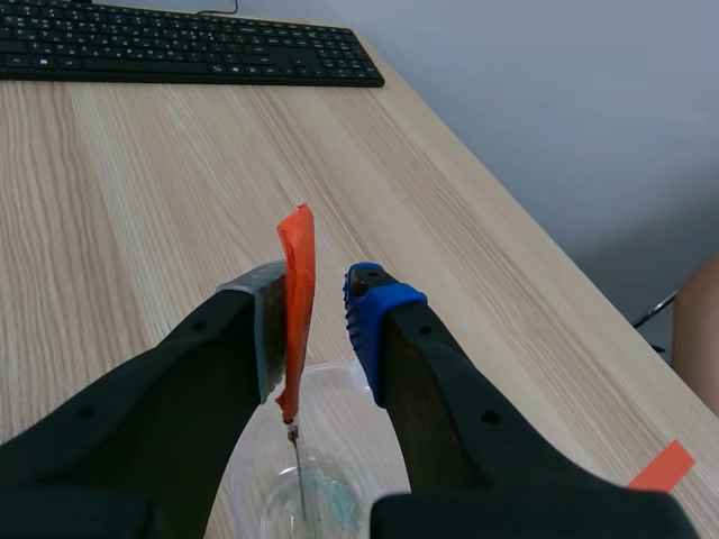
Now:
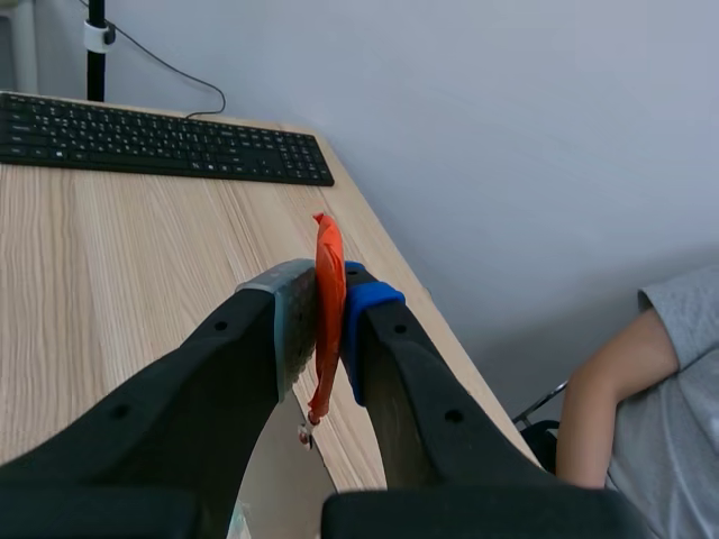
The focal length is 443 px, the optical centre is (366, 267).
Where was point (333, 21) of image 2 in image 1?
out of view
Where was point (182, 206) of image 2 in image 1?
[208, 117]
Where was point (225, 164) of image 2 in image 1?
[252, 66]
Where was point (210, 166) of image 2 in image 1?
[235, 69]
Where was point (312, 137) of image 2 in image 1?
[350, 31]
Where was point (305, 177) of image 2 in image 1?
[350, 77]
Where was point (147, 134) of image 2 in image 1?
[151, 34]
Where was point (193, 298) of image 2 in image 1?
[241, 225]
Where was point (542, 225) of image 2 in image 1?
[634, 114]
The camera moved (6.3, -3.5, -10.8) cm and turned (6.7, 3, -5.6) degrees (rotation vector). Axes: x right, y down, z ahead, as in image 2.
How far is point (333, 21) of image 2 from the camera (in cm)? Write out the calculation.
Match in image 1: out of view, so can't triangulate
Depth ≈ 67.9 cm
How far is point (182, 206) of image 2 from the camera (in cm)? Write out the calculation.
Match in image 1: (208, 117)
Lens distortion: small
Without the rotation = (208, 117) rotated by (-6.7, -3, 5.6) degrees = (200, 155)
Shift in y = 155 - 206 = -51 px
Pixels from centre = 155 - 267 = -112 px
Depth = (focal length · move down - pixels from centre · move ahead) / shift = (443 · (-3.5) - (-112) · (-10.8)) / (-51) = (-1550.5 - 1209.6) / (-51) = -2760.1 / (-51) = 54.1 cm
